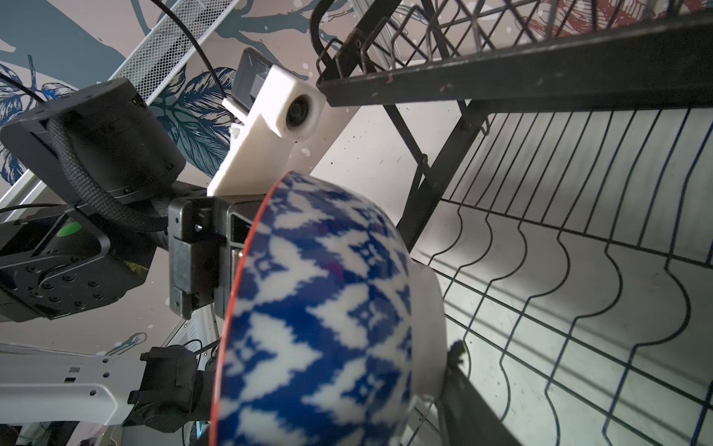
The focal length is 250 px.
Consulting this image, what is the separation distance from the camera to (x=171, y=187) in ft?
0.610

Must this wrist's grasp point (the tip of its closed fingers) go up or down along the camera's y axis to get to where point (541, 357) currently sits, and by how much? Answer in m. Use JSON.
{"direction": "down", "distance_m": 0.063}

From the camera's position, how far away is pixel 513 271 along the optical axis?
0.256 metres

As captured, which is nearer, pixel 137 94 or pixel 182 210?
pixel 182 210

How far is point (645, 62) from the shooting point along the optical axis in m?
0.068

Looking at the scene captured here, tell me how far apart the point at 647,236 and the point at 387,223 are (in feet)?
0.848

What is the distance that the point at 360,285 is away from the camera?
2.63 inches

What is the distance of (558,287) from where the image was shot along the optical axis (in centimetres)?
22.8

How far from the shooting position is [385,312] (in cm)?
6.9

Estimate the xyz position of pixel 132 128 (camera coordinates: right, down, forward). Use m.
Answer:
(-0.142, -0.054, 0.160)

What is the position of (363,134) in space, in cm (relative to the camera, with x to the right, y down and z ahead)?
(1.9, -18.7, 59.2)

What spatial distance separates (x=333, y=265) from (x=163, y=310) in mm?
761

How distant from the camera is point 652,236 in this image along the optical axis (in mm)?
207

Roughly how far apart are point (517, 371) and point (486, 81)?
24.1 centimetres

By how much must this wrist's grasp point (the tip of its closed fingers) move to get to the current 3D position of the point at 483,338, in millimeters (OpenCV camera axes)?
(125, 58, 149)

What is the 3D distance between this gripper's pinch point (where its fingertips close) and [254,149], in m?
0.126

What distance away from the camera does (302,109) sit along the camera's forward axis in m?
0.156

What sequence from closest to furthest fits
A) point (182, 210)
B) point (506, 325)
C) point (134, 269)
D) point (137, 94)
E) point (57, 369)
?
1. point (182, 210)
2. point (137, 94)
3. point (134, 269)
4. point (506, 325)
5. point (57, 369)

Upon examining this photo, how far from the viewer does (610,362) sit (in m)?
0.193

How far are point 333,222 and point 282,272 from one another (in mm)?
21

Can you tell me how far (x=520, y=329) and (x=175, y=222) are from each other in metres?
0.287

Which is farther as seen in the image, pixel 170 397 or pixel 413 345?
pixel 170 397

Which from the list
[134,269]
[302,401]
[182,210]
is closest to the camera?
[302,401]

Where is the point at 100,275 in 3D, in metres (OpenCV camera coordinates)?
(-0.187, 0.038, 0.184)

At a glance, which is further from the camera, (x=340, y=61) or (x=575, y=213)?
(x=575, y=213)

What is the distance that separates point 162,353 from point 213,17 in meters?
0.523

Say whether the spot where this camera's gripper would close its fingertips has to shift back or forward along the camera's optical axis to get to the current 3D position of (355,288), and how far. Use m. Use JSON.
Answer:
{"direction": "back", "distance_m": 0.029}
